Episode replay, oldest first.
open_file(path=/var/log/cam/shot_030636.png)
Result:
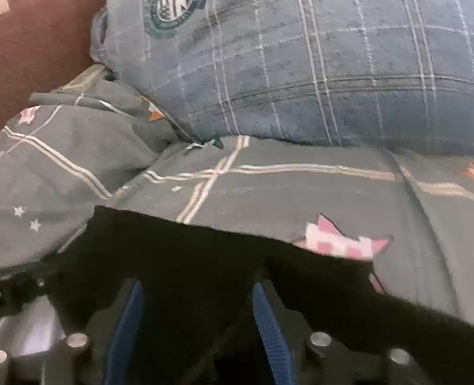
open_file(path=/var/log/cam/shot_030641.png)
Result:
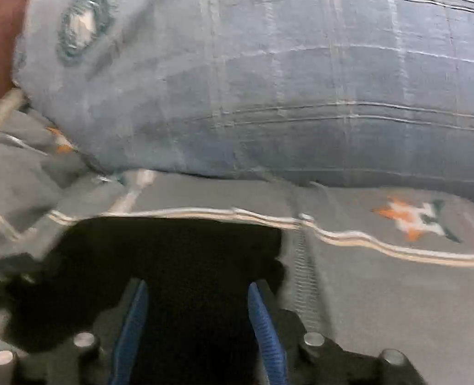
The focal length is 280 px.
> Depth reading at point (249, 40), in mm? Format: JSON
{"value_mm": 316}
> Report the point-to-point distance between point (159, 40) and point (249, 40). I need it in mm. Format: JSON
{"value_mm": 129}
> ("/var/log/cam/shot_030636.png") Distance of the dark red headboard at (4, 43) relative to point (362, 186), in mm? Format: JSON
{"value_mm": 747}
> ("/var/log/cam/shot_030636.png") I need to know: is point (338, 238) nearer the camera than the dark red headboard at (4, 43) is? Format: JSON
{"value": true}
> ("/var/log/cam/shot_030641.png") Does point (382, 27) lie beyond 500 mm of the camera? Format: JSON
{"value": false}
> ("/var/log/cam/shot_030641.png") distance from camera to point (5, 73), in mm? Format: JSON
{"value_mm": 485}
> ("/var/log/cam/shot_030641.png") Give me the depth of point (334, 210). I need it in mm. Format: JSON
{"value_mm": 293}
